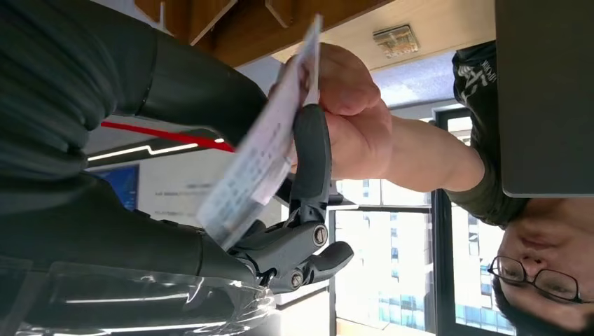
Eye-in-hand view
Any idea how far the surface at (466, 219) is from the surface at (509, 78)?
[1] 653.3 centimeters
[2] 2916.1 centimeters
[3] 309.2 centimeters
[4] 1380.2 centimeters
3
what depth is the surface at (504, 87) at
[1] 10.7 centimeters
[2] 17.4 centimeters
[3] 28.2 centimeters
2
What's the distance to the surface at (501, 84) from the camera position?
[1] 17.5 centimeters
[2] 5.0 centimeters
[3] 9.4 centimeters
1
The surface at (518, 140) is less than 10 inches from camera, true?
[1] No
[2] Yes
2
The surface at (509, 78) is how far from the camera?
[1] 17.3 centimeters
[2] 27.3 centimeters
1
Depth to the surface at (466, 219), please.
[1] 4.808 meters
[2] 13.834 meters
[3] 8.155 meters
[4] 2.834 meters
4
